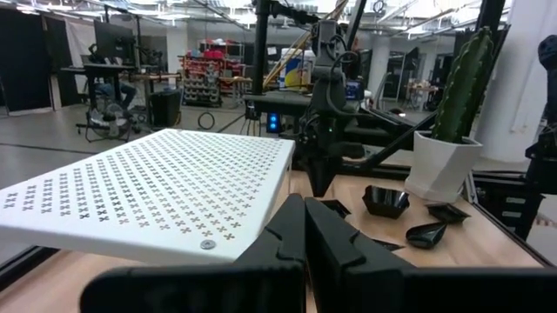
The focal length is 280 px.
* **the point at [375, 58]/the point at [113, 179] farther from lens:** the point at [375, 58]
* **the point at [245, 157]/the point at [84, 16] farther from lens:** the point at [84, 16]
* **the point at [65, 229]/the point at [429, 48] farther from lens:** the point at [429, 48]
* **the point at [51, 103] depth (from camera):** 4.00 m
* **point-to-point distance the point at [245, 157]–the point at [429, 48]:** 4.72 m
